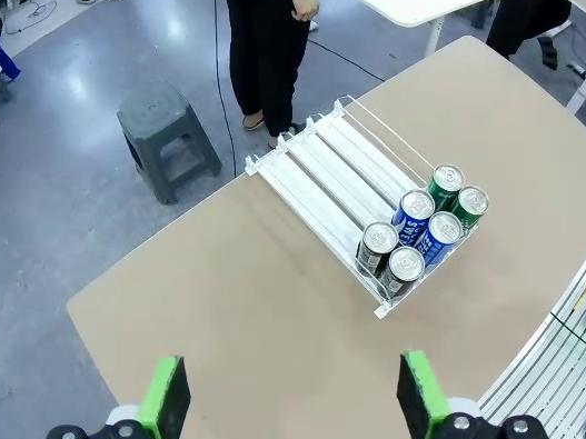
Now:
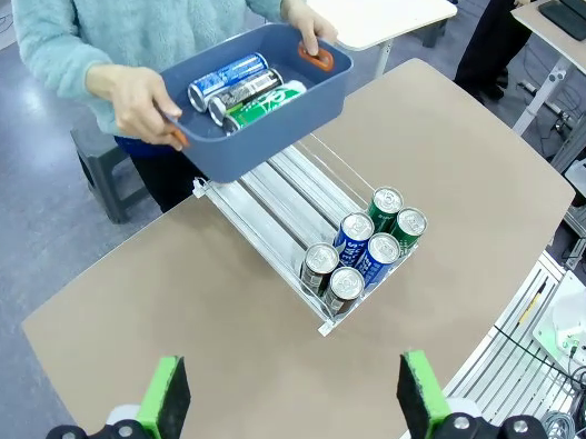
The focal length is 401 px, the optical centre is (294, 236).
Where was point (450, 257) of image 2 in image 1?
[509, 239]
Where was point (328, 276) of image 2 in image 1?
[387, 256]
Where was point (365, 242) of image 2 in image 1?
[425, 221]
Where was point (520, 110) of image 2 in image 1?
[571, 92]
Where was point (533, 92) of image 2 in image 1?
[582, 74]
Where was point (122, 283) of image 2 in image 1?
[172, 263]
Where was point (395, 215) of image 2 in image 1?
[456, 193]
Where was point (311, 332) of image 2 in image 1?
[367, 315]
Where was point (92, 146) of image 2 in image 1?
[139, 127]
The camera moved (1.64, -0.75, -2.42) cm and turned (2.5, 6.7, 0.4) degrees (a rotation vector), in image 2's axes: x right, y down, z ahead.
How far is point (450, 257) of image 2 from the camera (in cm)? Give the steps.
Same point in image 1: (509, 239)
Lens distortion: too large to triangulate
Depth ≈ 76.2 cm
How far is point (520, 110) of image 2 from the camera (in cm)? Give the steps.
Same point in image 1: (571, 92)
Lens distortion: too large to triangulate
Depth ≈ 234.6 cm
